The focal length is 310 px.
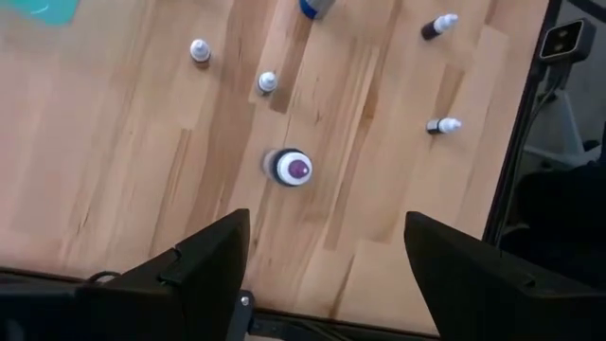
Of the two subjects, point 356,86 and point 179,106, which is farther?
point 356,86

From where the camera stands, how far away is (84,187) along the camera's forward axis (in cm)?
29.4

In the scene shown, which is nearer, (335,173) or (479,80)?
(335,173)

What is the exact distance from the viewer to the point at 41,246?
287 millimetres

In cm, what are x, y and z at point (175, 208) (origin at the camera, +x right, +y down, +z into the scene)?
(-13.5, 3.7, 31.7)

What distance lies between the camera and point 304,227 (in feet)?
1.17

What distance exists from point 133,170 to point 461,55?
16.36 inches

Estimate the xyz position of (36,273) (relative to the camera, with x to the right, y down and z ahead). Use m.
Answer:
(-0.254, 0.095, 0.287)

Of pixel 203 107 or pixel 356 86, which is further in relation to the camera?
pixel 356 86

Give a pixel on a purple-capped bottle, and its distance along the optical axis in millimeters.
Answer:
(291, 168), 249 millimeters

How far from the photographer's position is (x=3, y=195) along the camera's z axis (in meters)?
0.28

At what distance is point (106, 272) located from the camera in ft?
0.99

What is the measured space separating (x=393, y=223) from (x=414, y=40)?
22.9cm

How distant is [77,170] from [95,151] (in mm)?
25

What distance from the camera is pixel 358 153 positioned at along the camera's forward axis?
0.37 m

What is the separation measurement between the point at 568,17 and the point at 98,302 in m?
0.61

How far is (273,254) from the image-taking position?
1.144 feet

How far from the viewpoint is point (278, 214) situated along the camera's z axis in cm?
34.7
